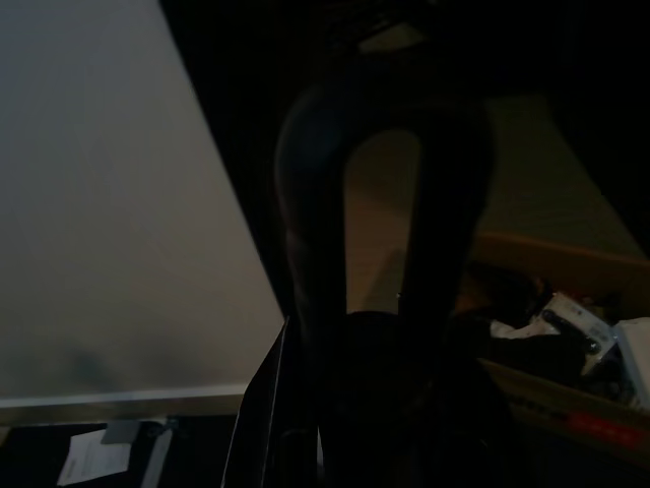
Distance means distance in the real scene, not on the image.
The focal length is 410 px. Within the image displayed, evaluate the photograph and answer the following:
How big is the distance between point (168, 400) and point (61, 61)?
635 mm

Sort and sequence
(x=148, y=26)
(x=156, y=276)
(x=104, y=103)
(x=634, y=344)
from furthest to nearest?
(x=634, y=344), (x=156, y=276), (x=104, y=103), (x=148, y=26)

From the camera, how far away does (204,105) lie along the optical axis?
15.27 inches

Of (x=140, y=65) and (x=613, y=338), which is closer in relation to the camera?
(x=140, y=65)

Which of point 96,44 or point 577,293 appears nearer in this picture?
point 96,44

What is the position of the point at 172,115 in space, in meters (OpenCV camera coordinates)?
(-0.151, -0.127, 0.410)

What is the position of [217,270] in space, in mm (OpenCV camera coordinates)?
(-143, 39, 561)

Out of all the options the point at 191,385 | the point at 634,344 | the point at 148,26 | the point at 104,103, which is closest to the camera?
the point at 148,26

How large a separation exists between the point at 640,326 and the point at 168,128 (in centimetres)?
75.4

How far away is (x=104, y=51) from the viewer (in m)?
0.36

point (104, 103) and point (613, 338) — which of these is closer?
point (104, 103)

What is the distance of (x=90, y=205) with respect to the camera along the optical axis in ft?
1.61

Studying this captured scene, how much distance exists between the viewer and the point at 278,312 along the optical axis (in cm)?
61.6

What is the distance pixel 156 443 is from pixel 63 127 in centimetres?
64.7

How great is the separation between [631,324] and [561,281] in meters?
0.15

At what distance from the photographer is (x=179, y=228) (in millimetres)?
511

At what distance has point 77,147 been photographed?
1.427 ft

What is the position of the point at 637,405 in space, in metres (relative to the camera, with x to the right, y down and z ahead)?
(0.486, 0.250, 0.636)

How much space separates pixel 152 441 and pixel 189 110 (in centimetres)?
69.7

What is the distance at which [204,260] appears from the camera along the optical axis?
1.798 ft

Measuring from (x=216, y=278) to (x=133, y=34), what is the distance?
316 mm

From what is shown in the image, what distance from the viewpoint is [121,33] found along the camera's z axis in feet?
1.15

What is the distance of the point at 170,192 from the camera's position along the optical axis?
1.562 feet
